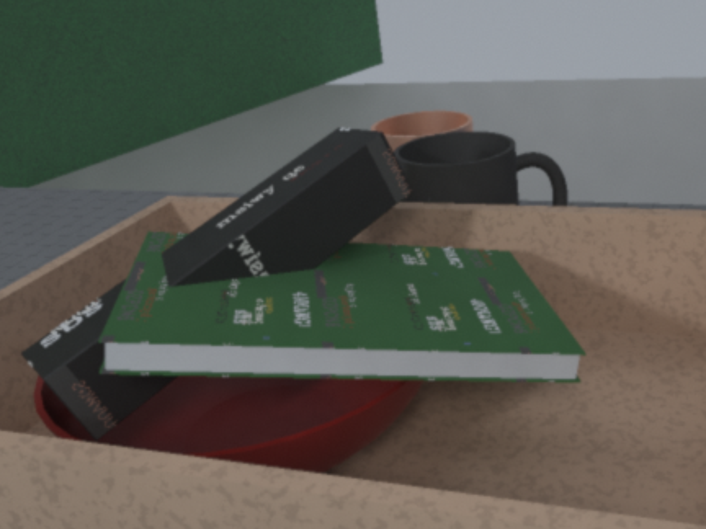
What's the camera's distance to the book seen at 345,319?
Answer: About 362 mm.
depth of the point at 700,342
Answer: About 455 mm.
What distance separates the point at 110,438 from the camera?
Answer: Approximately 417 mm.
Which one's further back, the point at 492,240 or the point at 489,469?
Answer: That's the point at 492,240.
